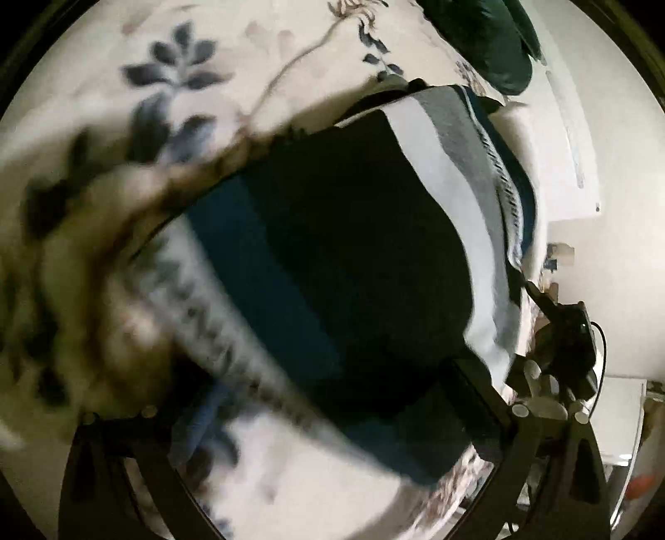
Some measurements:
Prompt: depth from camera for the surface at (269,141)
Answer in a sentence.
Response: In this image, the depth of the surface at (269,141) is roughly 102 mm.

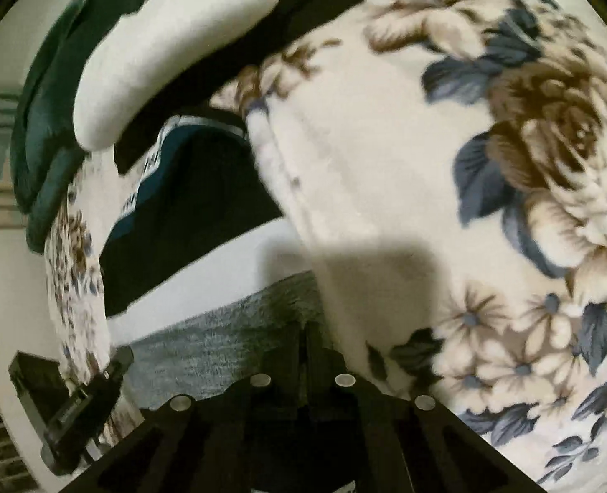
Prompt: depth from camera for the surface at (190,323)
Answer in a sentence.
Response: In this image, the depth of the surface at (190,323) is roughly 177 mm.

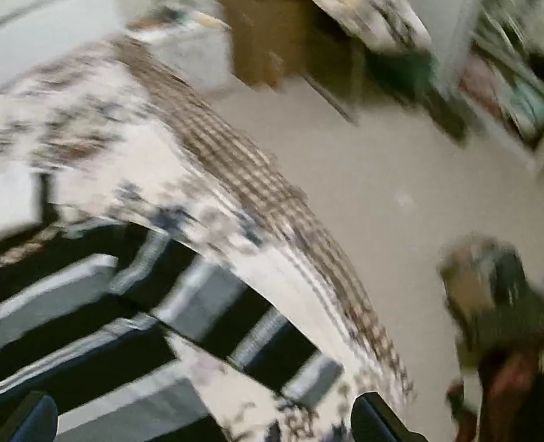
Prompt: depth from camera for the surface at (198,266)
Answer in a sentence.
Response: In this image, the depth of the surface at (198,266) is roughly 592 mm.

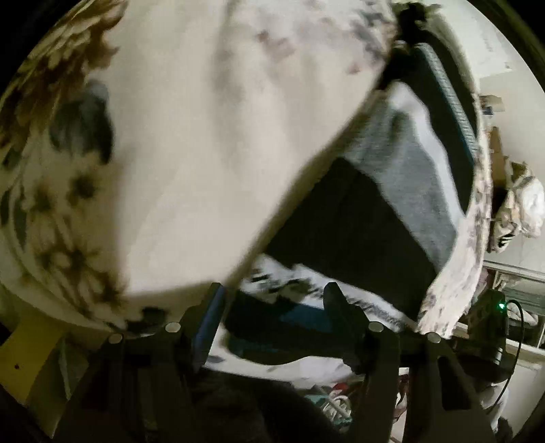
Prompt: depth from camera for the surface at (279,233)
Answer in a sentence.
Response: In this image, the depth of the surface at (279,233) is roughly 131 mm.

